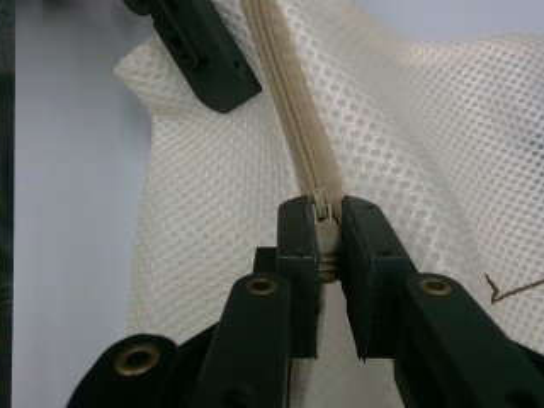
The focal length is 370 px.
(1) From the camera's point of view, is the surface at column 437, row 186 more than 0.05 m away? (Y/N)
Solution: Y
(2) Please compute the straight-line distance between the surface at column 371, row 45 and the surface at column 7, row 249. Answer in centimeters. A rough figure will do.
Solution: 26 cm
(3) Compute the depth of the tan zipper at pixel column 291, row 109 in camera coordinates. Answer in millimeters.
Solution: 112 mm
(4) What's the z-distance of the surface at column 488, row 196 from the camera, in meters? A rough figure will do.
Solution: 0.17 m
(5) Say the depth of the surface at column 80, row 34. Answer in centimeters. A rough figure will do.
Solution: 20 cm
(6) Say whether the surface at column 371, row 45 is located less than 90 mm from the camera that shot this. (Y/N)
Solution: N
